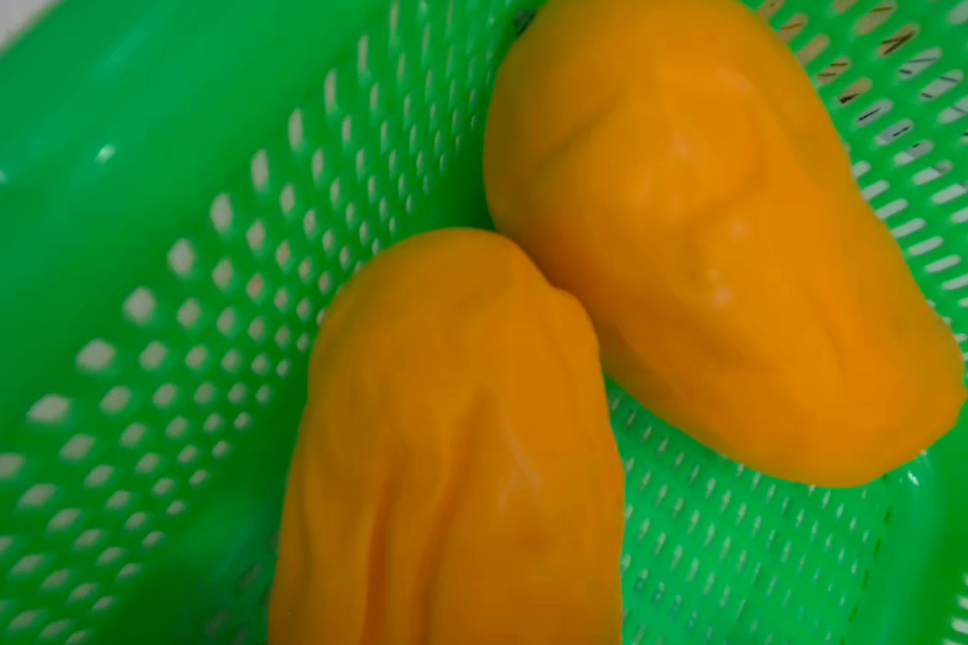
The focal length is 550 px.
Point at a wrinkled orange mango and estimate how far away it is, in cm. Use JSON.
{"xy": [671, 184], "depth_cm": 10.6}
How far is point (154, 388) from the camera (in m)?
0.09
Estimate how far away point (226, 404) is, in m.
0.11
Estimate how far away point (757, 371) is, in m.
0.11
